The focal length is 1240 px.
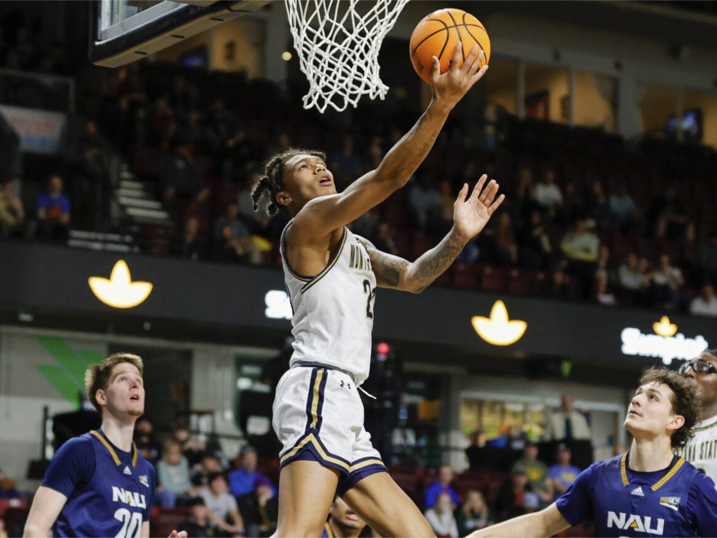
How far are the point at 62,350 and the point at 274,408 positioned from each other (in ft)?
38.8

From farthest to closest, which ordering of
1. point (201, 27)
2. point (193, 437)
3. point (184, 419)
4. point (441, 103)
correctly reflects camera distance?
1. point (184, 419)
2. point (193, 437)
3. point (201, 27)
4. point (441, 103)

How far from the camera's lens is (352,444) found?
4.88m

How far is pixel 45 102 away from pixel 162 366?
12.8ft

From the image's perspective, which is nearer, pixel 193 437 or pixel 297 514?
pixel 297 514

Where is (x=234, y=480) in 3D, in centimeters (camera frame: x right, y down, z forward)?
(-123, 211, 1231)

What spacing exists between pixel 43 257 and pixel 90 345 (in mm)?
3354

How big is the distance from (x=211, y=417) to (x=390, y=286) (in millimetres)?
11239

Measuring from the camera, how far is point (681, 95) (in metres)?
24.3

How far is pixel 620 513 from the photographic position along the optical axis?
5.07 meters

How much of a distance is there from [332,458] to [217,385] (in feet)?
41.4

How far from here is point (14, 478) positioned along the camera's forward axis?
14.6 metres

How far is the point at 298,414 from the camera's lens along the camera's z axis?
4.87 metres

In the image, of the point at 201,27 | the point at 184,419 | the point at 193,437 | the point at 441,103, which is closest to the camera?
the point at 441,103

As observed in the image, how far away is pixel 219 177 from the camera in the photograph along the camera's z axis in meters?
16.4

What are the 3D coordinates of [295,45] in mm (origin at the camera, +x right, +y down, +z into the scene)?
(-301, -1076, 5955)

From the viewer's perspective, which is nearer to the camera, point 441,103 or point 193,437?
point 441,103

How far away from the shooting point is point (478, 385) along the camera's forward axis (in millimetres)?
19550

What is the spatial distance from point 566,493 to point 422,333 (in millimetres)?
9971

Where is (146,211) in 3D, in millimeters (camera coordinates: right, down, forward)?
(-2674, -731, 15612)

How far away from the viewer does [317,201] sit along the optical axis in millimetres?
4911

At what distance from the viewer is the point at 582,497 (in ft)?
17.3

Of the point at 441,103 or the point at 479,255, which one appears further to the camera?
the point at 479,255
